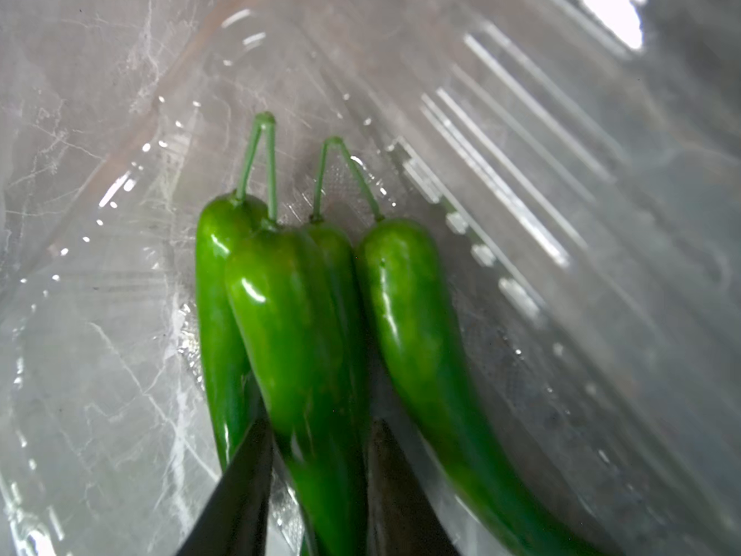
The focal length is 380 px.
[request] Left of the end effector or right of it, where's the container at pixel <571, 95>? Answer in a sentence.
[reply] To center on the container at pixel <571, 95>, the arm must translate right.
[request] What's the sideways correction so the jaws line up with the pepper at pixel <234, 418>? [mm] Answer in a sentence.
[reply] To be in line with the pepper at pixel <234, 418>, the fingertips should slide 24 mm left.
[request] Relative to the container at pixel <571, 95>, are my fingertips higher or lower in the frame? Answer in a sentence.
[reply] The fingertips are lower in the frame.
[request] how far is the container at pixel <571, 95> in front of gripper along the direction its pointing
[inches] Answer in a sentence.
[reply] Projected onto the approach axis, the distance from the fingertips to the container at pixel <571, 95> comes to 1.7 in.
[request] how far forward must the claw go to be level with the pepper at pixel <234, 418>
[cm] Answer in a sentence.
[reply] Projected onto the approach axis, the distance from the fingertips to the pepper at pixel <234, 418> comes to 0.8 cm.
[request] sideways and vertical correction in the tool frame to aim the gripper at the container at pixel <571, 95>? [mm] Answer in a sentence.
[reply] The in-plane displacement from the gripper axis to the container at pixel <571, 95> amounts to 67 mm right and 72 mm up.
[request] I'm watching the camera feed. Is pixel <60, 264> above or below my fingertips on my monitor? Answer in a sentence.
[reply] In the shot, pixel <60, 264> is above the fingertips.
